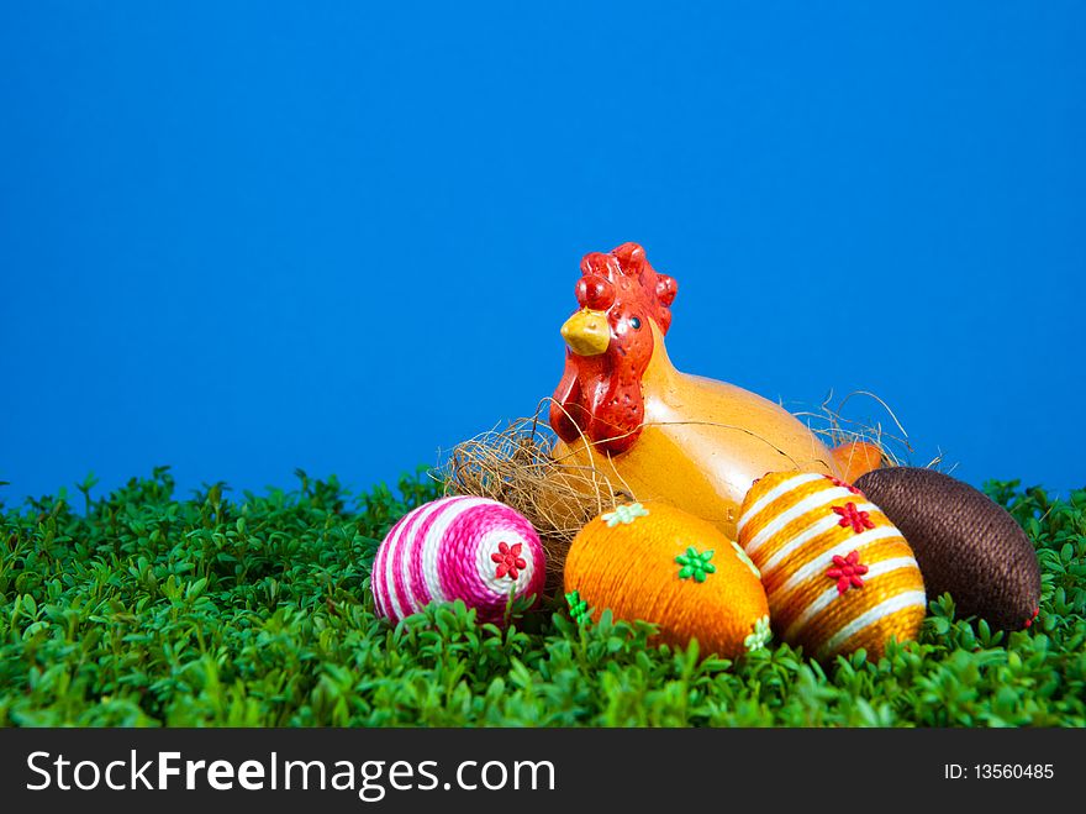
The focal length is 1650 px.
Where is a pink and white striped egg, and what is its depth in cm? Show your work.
Position in the image: (458, 558)
Edge pixels: (373, 571), (542, 546)
Size in the image = √((542 - 373)² + (571 - 546)²) = 171 px
Real size ≈ 5.0 cm
Distance from the camera = focal length · real size / size in the image = 1650 · 5.0 / 171 = 48.2 cm
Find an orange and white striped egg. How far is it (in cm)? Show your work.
Position in the image: (829, 566)
Edge pixels: (755, 482), (899, 640)
Size in the image = √((899 - 755)² + (640 - 482)²) = 214 px
Real size ≈ 5.9 cm
Distance from the camera = focal length · real size / size in the image = 1650 · 5.9 / 214 = 45.5 cm
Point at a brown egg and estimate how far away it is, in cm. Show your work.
Position in the image: (961, 544)
Edge pixels: (875, 469), (1036, 613)
Size in the image = √((1036 - 875)² + (613 - 469)²) = 216 px
Real size ≈ 6.2 cm
Distance from the camera = focal length · real size / size in the image = 1650 · 6.2 / 216 = 47.4 cm
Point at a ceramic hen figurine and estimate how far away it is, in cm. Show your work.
Position in the image: (664, 402)
Edge pixels: (575, 315), (748, 488)
Size in the image = √((748 - 575)² + (488 - 315)²) = 245 px
Real size ≈ 8.0 cm
Distance from the camera = focal length · real size / size in the image = 1650 · 8.0 / 245 = 53.9 cm
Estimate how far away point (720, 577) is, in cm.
44.7
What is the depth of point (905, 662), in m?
0.436
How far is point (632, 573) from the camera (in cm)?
45.4
